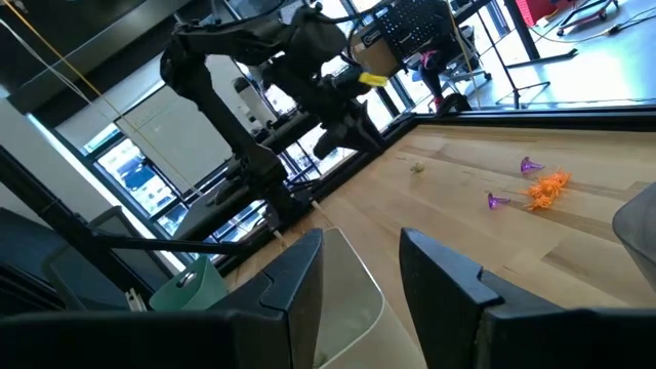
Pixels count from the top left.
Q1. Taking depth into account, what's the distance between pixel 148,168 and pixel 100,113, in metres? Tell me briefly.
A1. distance from pixel 148,168 to pixel 100,113 is roughly 0.74 metres

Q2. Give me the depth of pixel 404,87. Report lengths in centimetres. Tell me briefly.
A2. From the lens, pixel 404,87 is about 328 centimetres away.

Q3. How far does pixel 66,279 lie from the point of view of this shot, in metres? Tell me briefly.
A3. The estimated depth of pixel 66,279 from the camera is 0.67 metres.

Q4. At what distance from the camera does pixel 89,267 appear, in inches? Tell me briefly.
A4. Pixel 89,267 appears at a camera distance of 28 inches.

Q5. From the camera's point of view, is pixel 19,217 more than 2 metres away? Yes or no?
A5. Yes.

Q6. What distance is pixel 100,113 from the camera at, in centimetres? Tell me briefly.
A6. Relative to the camera, pixel 100,113 sits at a depth of 341 centimetres.

